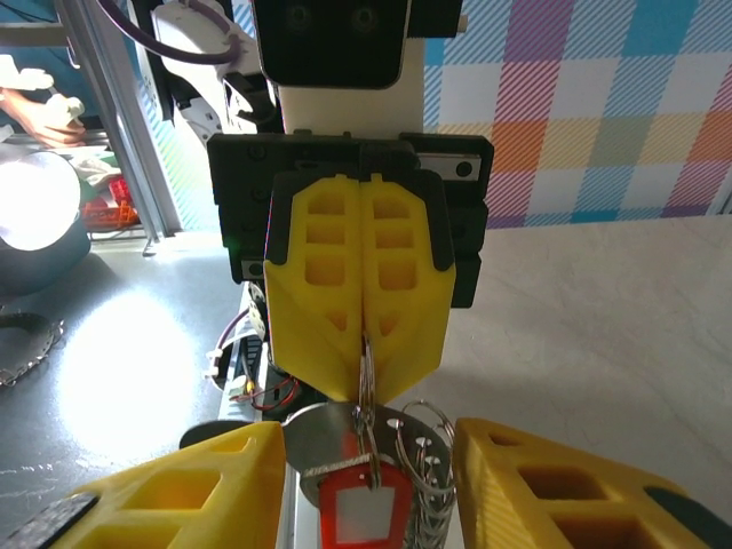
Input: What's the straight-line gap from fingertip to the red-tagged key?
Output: 2.1 centimeters
